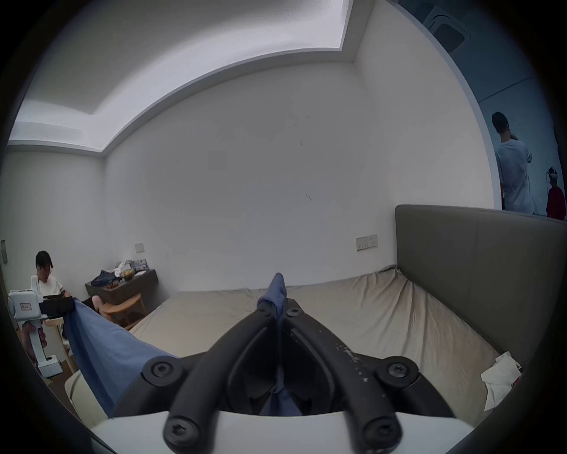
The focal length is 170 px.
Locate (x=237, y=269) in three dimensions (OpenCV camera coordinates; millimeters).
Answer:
(-369, 334, 1287)

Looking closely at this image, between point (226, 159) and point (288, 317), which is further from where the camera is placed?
point (226, 159)

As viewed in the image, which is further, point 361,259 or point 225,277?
point 225,277

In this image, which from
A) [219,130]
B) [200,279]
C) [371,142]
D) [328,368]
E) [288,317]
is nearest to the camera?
[328,368]

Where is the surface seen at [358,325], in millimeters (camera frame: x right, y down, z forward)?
(365, 477, 675)

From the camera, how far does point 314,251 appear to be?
47.59 inches

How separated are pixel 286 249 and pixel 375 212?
72.1 cm

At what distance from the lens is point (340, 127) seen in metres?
1.06

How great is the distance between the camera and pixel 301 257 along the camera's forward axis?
1224 mm

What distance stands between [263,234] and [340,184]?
666mm

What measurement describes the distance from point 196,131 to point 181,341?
1561 millimetres

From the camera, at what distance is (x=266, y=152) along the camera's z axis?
1146mm

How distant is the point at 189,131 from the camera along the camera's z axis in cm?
117.6

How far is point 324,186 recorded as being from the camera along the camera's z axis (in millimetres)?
1139

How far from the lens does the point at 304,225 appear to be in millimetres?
1191

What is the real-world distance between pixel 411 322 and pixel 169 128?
90.43 inches

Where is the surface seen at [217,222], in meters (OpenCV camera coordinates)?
(-0.522, -0.037, 1.253)

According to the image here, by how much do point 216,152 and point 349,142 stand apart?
3.362 ft

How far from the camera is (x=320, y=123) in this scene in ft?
3.53

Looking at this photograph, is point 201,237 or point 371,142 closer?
point 371,142

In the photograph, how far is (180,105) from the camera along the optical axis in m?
1.15

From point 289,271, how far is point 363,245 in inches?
23.38

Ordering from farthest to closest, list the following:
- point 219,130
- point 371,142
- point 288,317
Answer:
point 219,130, point 371,142, point 288,317
